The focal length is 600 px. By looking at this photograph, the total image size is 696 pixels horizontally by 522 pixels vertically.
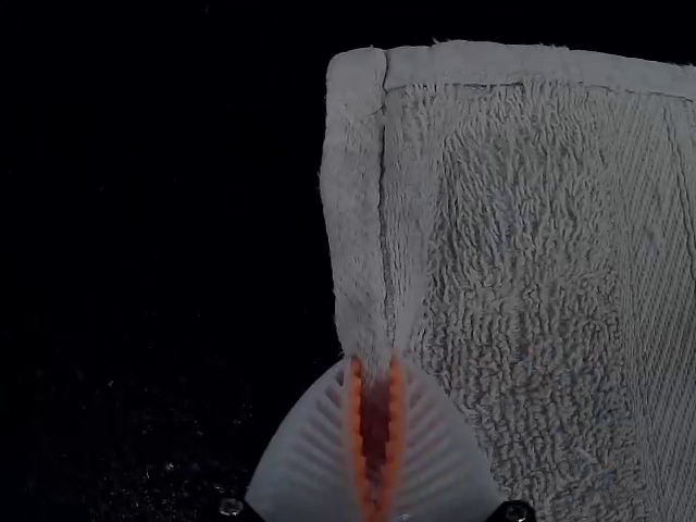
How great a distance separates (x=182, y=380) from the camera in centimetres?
11.3

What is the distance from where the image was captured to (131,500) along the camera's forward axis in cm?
10.7

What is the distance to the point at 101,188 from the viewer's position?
121 mm
